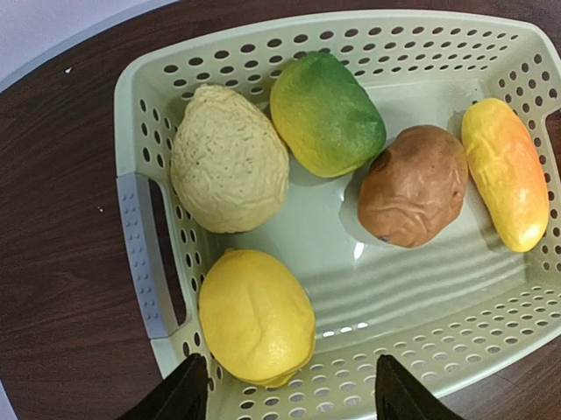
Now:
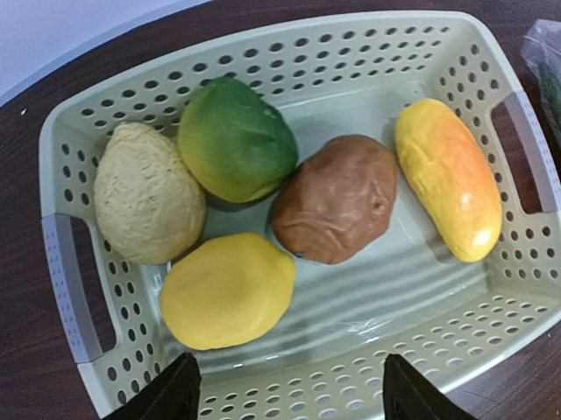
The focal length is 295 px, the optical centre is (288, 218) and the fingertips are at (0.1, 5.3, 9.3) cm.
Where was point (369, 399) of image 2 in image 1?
[441, 371]
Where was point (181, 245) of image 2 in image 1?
[269, 212]
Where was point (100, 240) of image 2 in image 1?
[172, 205]
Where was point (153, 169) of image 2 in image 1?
[250, 130]
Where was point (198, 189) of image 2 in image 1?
[288, 157]
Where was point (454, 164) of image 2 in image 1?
[516, 161]
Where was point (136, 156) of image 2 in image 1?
[228, 117]
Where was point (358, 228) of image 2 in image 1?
[442, 214]
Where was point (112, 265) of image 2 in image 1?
[183, 233]
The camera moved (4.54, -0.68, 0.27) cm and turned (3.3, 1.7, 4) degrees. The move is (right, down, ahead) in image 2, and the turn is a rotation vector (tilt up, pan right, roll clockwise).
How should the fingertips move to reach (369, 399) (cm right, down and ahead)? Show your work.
Same point in image 1: (441, 371)
Lens distortion: too large to triangulate
Estimated depth ≈ 12.8 cm
Right of the camera ≈ 4.2 cm
Down from the camera ≈ 9.3 cm
Offset = (right, down, depth) - fingertips = (4.2, 9.3, 12.8) - (0.1, 5.3, 9.3) = (4.1, 4.0, 3.5) cm
Is that point where the fingertips would close? no
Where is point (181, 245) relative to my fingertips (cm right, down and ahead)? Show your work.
Same point in image 1: (269, 212)
Lens distortion: small
Corrected for the turn = (269, 212) rotated by (-3.3, -1.7, -4) degrees = (260, 231)
Disparity in x = 260 - 181 = 79 px
Pixels from centre = 260 - 288 = -28 px
Depth = (focal length × move right - pixels from centre × move ahead) / disparity = (295 × 4.54 - (-28) × 0.27) / 79 = (1339.3 - (-7.56)) / 79 = 1346.86 / 79 = 17.0 cm
Right of the camera ≈ -6.4 cm
Down from the camera ≈ 1.6 cm
Offset = (right, down, depth) - fingertips = (-6.4, 1.6, 17.0) - (0.1, 5.3, 9.3) = (-6.5, -3.7, 7.7) cm
Is that point where the fingertips would close? no
